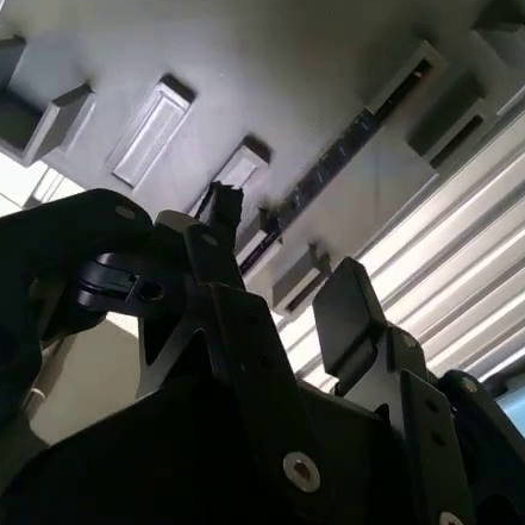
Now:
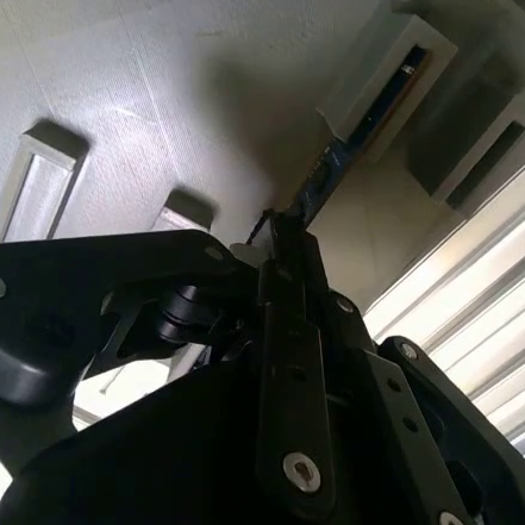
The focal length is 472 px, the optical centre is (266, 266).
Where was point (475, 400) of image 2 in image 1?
[453, 321]
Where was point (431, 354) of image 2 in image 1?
[422, 281]
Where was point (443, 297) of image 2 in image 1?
[432, 236]
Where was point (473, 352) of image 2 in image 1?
[452, 281]
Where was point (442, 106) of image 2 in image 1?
[436, 97]
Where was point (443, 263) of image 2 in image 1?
[433, 210]
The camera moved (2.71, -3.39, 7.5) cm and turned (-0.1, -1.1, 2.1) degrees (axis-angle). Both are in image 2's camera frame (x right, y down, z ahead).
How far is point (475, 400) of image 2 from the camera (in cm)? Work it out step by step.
Match in image 1: (453, 321)
Lens distortion: small
Without the rotation = (453, 321) rotated by (0.1, 1.1, -2.1) degrees = (465, 313)
Shift in y = 313 - 400 = -87 px
Pixels from centre = 313 - 266 = 47 px
Depth = (focal length × move down - pixels from centre × move ahead) / shift = (472 × (-3.39) - 47 × 7.5) / (-87) = (-1600.08 - 352.5) / (-87) = -1952.58 / (-87) = 22.4 cm
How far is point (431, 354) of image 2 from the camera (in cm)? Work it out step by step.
Match in image 1: (422, 281)
Lens distortion: small
Without the rotation = (422, 281) rotated by (0.1, 1.1, -2.1) degrees = (433, 274)
Shift in y = 274 - 354 = -80 px
Pixels from centre = 274 - 266 = 8 px
Depth = (focal length × move down - pixels from centre × move ahead) / shift = (472 × (-3.39) - 8 × 7.5) / (-80) = (-1600.08 - 60) / (-80) = -1660.08 / (-80) = 20.8 cm
